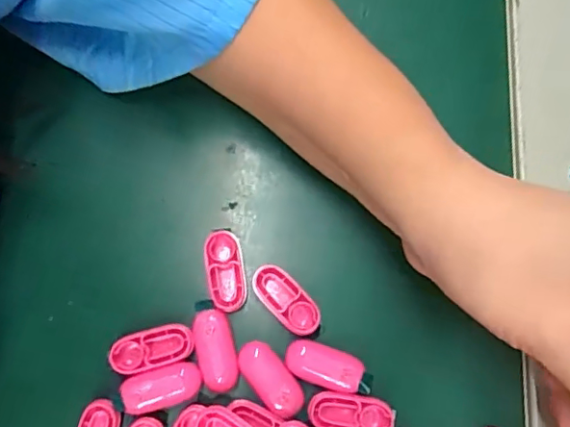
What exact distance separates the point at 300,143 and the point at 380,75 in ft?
0.14

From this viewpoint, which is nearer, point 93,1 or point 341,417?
point 93,1

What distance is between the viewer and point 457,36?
37.8cm

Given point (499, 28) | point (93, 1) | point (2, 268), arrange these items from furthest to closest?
point (499, 28), point (2, 268), point (93, 1)

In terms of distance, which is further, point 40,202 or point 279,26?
point 40,202

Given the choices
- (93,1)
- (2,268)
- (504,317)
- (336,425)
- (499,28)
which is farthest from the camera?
(499,28)

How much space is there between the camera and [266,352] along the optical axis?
0.737ft

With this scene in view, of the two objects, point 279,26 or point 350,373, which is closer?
point 279,26

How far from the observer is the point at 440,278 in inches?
7.24

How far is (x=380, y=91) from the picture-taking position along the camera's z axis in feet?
0.63

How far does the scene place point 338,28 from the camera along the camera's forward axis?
20.0 centimetres

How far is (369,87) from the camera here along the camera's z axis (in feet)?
0.63

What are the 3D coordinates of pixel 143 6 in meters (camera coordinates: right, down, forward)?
(-0.050, -0.074, 0.193)

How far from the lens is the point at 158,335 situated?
22.5 centimetres

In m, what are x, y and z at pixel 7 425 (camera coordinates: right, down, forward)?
(-0.129, 0.098, 0.250)

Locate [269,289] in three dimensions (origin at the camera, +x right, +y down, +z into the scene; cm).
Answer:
(-0.7, 3.2, 22.9)

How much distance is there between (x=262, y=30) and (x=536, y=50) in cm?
52.1

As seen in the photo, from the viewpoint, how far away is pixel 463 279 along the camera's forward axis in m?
0.18

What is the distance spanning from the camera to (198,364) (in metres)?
0.22

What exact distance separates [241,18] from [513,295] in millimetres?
134

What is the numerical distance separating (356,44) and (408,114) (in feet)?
0.11

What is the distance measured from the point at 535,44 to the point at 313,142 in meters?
0.51

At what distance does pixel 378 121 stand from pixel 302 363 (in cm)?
10.4
